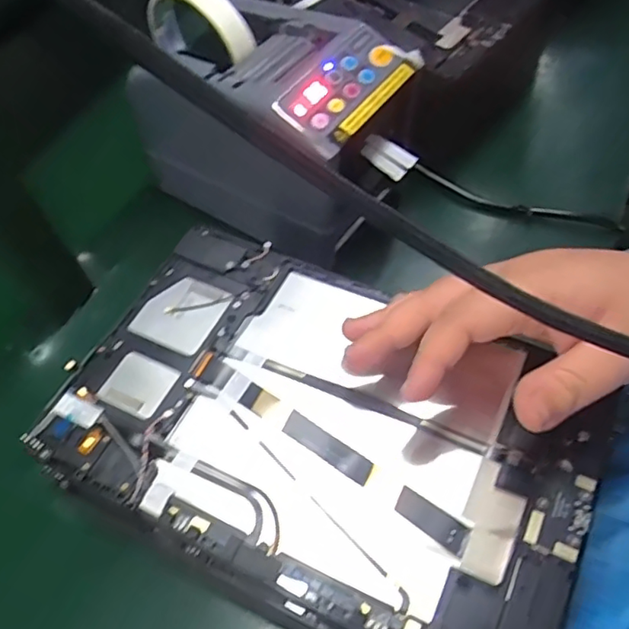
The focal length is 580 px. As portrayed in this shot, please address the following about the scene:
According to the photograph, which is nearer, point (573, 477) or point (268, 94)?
point (573, 477)

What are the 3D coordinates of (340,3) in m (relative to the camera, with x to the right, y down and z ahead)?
(0.023, -0.270, 0.516)

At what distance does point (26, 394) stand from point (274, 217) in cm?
21.7

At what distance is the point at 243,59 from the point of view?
39.8 centimetres

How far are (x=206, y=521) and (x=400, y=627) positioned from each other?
0.287 ft

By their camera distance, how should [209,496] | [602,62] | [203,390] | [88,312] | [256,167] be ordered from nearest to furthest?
[209,496] < [203,390] < [256,167] < [88,312] < [602,62]

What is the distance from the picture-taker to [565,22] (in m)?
0.643

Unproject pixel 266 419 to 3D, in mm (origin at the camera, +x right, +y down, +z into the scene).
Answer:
(-22, 48, 264)

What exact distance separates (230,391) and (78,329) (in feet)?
0.700

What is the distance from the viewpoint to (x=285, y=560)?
22.8 cm

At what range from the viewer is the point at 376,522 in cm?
23.4

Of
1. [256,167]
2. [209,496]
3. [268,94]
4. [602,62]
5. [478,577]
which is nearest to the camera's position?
[478,577]

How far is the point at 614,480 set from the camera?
27.1cm

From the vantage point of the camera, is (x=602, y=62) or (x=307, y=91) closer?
(x=307, y=91)

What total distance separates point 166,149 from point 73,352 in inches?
6.57

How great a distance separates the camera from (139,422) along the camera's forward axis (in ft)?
0.886

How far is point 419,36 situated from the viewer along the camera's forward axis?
0.473m

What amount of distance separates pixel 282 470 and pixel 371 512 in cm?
4.3

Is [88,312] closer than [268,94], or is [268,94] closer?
[268,94]

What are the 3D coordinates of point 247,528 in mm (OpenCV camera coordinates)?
(-28, 89, 237)

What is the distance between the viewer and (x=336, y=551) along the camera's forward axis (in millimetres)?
228

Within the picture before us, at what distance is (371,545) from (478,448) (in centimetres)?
6.3

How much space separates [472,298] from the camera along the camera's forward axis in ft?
0.723
